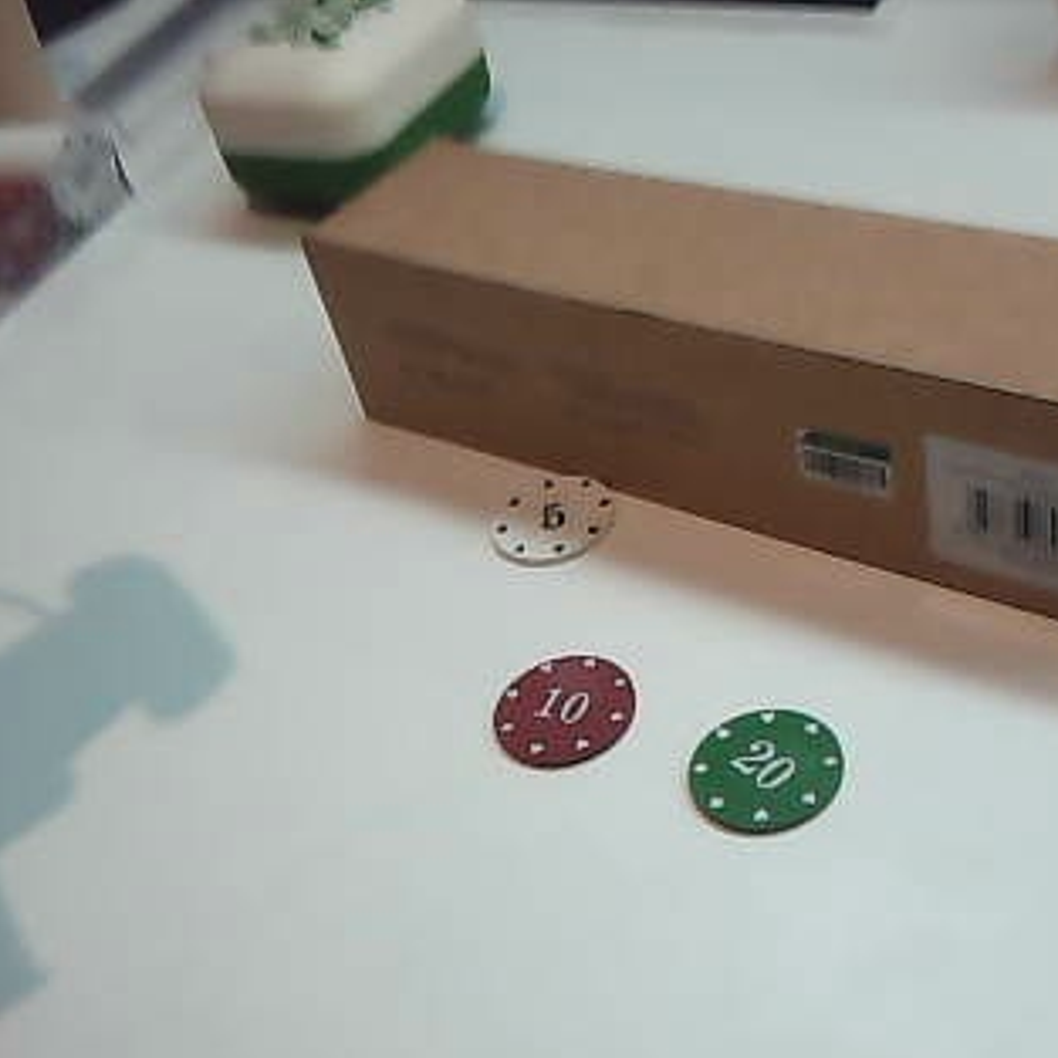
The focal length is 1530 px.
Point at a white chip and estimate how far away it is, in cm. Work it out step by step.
Location: (552, 518)
Opposite edges: (491, 520), (613, 520)
Size in the image = 613 - 491 = 122 px
Real size ≈ 3.9 cm
Distance = focal length · real size / size in the image = 1530 · 3.9 / 122 = 48.9 cm
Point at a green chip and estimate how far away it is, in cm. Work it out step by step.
Location: (768, 765)
Opposite edges: (691, 772), (843, 772)
Size in the image = 843 - 691 = 152 px
Real size ≈ 3.8 cm
Distance = focal length · real size / size in the image = 1530 · 3.8 / 152 = 38.2 cm
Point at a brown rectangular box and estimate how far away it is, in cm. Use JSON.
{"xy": [1056, 427], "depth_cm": 35.4}
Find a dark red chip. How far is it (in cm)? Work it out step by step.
Location: (566, 711)
Opposite edges: (495, 711), (633, 711)
Size in the image = 633 - 495 = 138 px
Real size ≈ 3.8 cm
Distance = focal length · real size / size in the image = 1530 · 3.8 / 138 = 42.1 cm
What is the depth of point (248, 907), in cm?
38.5
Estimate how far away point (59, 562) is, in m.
0.50
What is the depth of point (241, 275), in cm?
61.0
